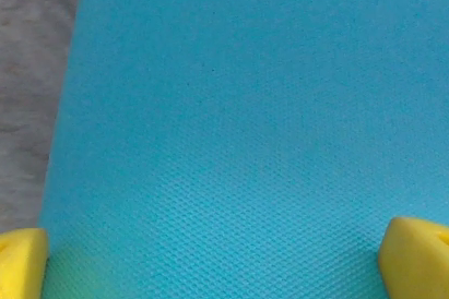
> how much further does the gripper need to advance to be level with the textured shell at (295, 45)
Use metres. Round it. Answer in a sentence.
Counting only the direction the gripper points, the textured shell at (295, 45) is ahead of the jaw tips by 0.04m.
> The textured shell at (295, 45) is the target. How far do I shift sideways and vertically to align in metres? Round it. Answer in a sentence.
The alignment correction needed for the textured shell at (295, 45) in the gripper frame is 0.02m right and 0.03m up.
